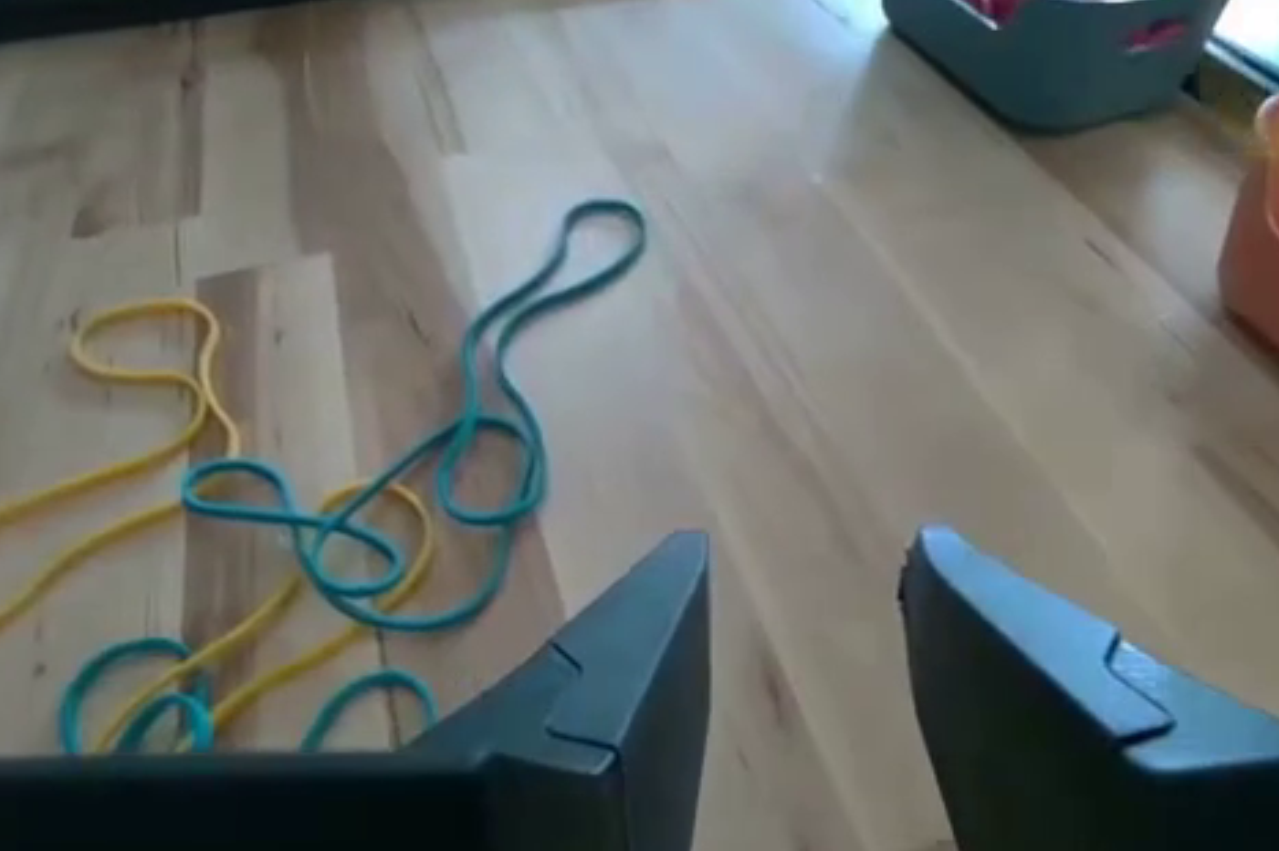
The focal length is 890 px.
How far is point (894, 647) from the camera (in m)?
0.210
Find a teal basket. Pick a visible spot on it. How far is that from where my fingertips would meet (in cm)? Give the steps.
Where the fingertips would meet: at (821, 564), depth: about 10.9 cm
Teal basket: at (1055, 67), depth: about 33.9 cm
Forward = object depth - fingertip depth = 33.9 - 10.9 = 23.0 cm
Right of the fingertips: about 11.2 cm
Down from the fingertips: about -15.1 cm
Straight-line distance = sqrt(forward^2 + right^2 + down^2) = sqrt(23.0^2 + 11.2^2 + (-15.1)^2) = 29.7 cm
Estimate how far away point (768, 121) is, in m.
0.372
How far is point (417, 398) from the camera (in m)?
0.262
